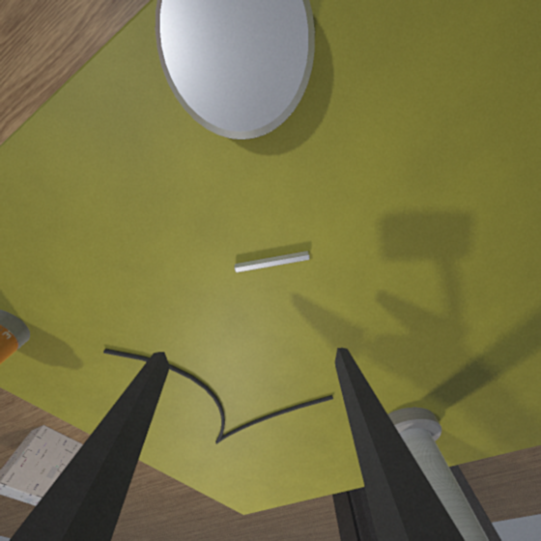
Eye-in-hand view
Query: Tell me which of the can at (237, 60) and the spot at (115, 339) sits nearer to the lens.
Result: the can at (237, 60)
Query: Where along the depth axis is the spot at (458, 156), counting from the camera?
Result: 0.185 m
Query: Between the spot at (164, 83) and the can at (237, 60), how far is it?
Result: 0.064 m
Query: Next: depth of the spot at (84, 298) minus depth of the spot at (378, 42).
Result: 0.095 m
Query: How far into the scene is the spot at (345, 471), counting from the camera?
Result: 0.465 m
Query: depth of the spot at (164, 83)
Result: 0.159 m
